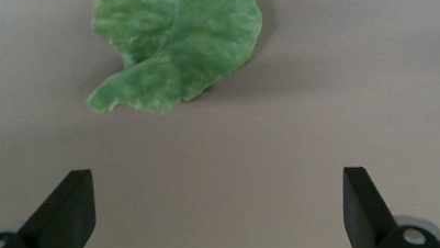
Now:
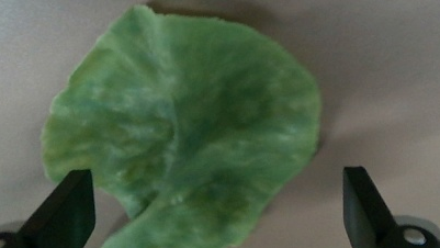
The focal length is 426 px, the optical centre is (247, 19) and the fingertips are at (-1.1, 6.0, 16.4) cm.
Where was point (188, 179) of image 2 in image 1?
[173, 51]
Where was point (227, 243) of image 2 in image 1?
[182, 96]
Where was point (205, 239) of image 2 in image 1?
[171, 88]
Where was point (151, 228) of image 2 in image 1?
[144, 72]
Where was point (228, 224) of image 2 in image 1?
[186, 85]
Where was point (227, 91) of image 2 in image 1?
[211, 9]
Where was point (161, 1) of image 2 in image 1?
out of view
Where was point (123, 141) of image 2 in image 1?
[142, 19]
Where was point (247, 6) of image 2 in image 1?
out of view
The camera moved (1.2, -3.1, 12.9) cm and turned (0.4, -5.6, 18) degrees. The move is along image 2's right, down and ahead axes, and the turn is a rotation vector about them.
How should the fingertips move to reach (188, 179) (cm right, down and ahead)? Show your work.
Same point in image 1: (173, 51)
Lens distortion: small
Without the rotation = (173, 51) rotated by (-0.4, 5.6, -18) degrees = (228, 68)
Disparity in y = 68 - 179 = -111 px
Pixels from centre = 68 - 19 = 49 px
Depth = (focal length * move down - pixels from centre * move ahead) / disparity = (426 * (-3.1) - 49 * 12.9) / (-111) = (-1320.6 - 632.1) / (-111) = -1952.7 / (-111) = 17.6 cm
Right of the camera = (x - centre x) * depth / focal length = (188 - 247) * 17.6 / 426 = -2.4 cm
Down from the camera = (y - centre y) * depth / focal length = (179 - 19) * 17.6 / 426 = 6.6 cm
Offset = (right, down, depth) - fingertips = (-2.4, 6.6, 17.6) - (-1.1, 6.0, 16.4) = (-1.3, 0.6, 1.2) cm
Would closing now pinch that exact spot? maybe
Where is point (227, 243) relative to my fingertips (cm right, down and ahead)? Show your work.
Same point in image 1: (182, 96)
Lens distortion: small
Without the rotation = (182, 96) rotated by (-0.4, 5.6, -18) degrees = (251, 108)
Disparity in y = 108 - 243 = -135 px
Pixels from centre = 108 - 19 = 89 px
Depth = (focal length * move down - pixels from centre * move ahead) / disparity = (426 * (-3.1) - 89 * 12.9) / (-135) = (-1320.6 - 1148.1) / (-135) = -2468.7 / (-135) = 18.3 cm
Right of the camera = (x - centre x) * depth / focal length = (227 - 247) * 18.3 / 426 = -0.9 cm
Down from the camera = (y - centre y) * depth / focal length = (243 - 19) * 18.3 / 426 = 9.6 cm
Offset = (right, down, depth) - fingertips = (-0.9, 9.6, 18.3) - (-1.1, 6.0, 16.4) = (0.2, 3.6, 1.9) cm
Would closing now pinch that exact spot? no
